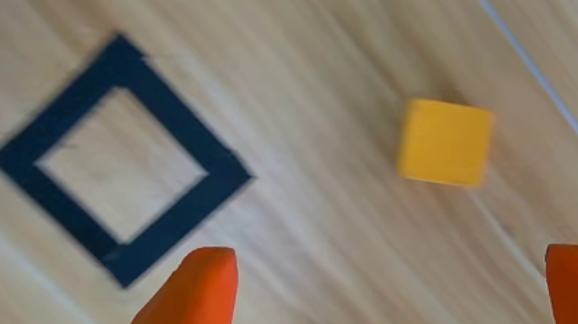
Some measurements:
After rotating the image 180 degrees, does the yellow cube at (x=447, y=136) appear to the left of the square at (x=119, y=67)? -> yes
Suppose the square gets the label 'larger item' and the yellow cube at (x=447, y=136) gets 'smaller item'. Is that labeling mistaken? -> no
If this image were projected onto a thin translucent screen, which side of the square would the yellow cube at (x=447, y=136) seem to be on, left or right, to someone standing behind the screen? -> left
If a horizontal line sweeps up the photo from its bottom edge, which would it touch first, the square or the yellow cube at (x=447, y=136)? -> the yellow cube
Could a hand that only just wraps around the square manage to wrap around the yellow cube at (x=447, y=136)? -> yes
